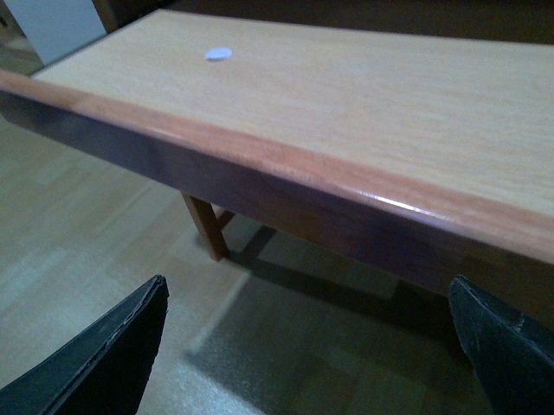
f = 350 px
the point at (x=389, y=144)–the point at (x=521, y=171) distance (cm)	6.4
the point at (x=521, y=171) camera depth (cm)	16.5
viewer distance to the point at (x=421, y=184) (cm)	13.4
